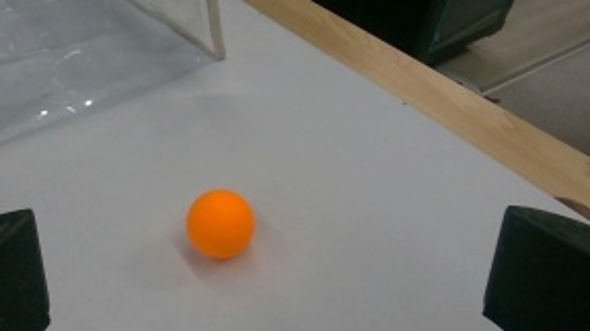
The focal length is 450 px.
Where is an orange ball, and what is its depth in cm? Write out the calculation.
Position in the image: (220, 221)
Edge pixels: (220, 190), (220, 258)
Apparent span = 258 - 190 = 68 px
Physical span: about 3.9 cm
Depth = focal length * physical span / apparent span = 450 * 3.9 / 68 = 25.8 cm
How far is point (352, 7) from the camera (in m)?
1.62
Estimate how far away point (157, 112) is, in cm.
36.6
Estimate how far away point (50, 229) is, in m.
0.28
